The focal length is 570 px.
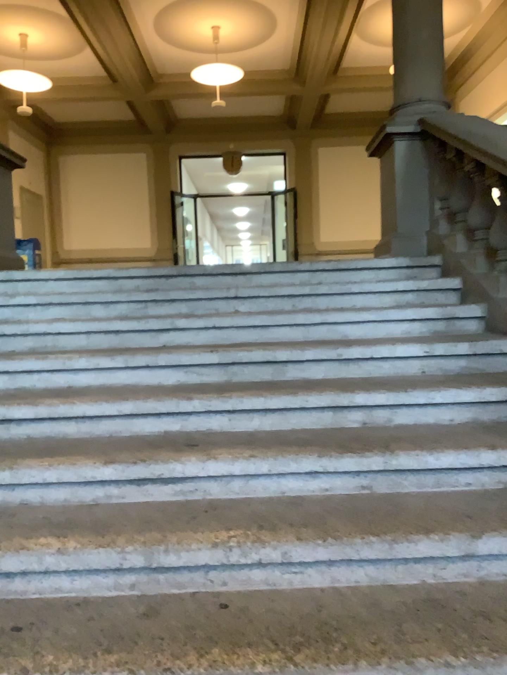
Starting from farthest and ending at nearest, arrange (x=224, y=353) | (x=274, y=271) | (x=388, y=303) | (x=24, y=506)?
(x=274, y=271) > (x=388, y=303) > (x=224, y=353) > (x=24, y=506)

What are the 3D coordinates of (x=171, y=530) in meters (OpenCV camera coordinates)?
(-0.24, 0.60, 1.70)

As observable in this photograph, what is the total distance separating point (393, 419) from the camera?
87.0 inches

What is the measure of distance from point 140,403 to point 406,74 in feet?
10.2

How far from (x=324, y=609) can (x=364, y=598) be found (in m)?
0.12

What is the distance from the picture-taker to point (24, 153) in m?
4.55

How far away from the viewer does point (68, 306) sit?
319 cm

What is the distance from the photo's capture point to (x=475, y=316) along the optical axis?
2.87m

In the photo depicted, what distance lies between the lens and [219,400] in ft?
7.65

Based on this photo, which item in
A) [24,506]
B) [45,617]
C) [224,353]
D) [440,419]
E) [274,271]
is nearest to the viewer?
[45,617]

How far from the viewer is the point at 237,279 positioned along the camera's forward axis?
349 cm

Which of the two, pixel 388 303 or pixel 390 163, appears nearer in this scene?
pixel 388 303

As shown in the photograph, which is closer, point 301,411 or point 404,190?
point 301,411

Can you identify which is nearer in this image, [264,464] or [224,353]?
[264,464]

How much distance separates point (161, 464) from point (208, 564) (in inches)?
17.5

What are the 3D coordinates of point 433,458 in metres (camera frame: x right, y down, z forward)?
(0.62, 0.44, 1.93)

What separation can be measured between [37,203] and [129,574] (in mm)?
4011

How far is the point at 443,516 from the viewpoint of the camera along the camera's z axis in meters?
1.71

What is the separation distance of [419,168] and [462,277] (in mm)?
1005

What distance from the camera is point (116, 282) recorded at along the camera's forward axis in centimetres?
357

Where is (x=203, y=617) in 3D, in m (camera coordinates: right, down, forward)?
(-0.13, 0.75, 1.48)

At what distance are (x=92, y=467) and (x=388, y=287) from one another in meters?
1.93

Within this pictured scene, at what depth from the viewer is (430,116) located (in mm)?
3359
